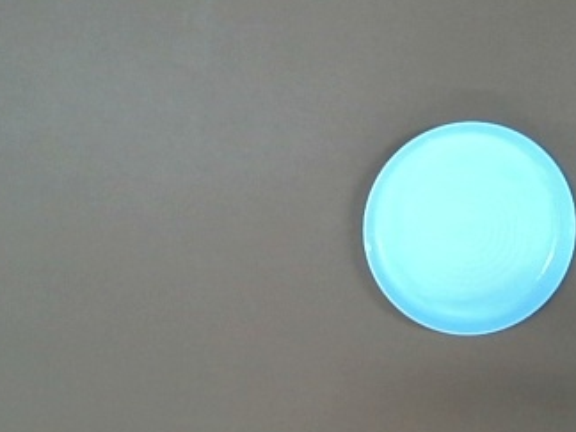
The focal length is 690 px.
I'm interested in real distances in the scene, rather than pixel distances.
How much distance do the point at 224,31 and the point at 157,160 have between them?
4.99 inches

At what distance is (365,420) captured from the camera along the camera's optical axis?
622 millimetres

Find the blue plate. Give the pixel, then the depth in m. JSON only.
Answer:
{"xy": [470, 226], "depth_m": 0.601}

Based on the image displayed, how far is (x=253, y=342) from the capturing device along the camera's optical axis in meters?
0.633

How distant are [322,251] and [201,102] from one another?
6.58 inches

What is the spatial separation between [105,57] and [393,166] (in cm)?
26.7

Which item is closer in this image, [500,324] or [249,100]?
[500,324]

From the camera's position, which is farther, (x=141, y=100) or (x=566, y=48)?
(x=141, y=100)

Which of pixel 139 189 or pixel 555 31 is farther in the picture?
pixel 139 189

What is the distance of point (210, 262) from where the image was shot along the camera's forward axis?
0.635m

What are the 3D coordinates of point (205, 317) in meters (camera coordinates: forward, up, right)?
(0.638, -0.093, -0.074)

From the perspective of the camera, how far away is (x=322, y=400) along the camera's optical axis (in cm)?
62.7

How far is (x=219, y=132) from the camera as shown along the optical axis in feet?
2.067

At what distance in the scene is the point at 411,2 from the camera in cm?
60.5

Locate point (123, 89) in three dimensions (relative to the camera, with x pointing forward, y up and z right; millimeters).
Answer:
(640, 108, -140)

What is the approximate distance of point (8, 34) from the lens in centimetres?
65.1

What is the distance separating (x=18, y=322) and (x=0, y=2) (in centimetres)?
28.0

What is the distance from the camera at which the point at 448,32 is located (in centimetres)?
60.2
